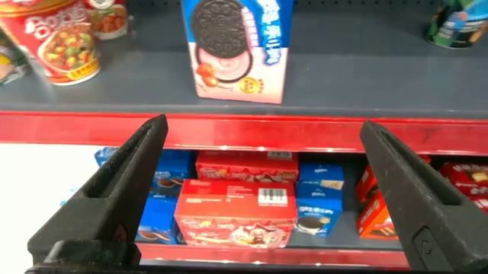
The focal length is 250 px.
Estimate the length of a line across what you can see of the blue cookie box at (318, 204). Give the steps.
Physical span ~ 17.1 cm
Endpoints: (317, 235), (321, 164)
Span in the image = sqrt((321 - 317)**2 + (235 - 164)**2) = 71 px
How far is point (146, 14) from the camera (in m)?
0.457
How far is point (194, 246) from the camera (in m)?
0.582
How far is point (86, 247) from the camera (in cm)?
6.2
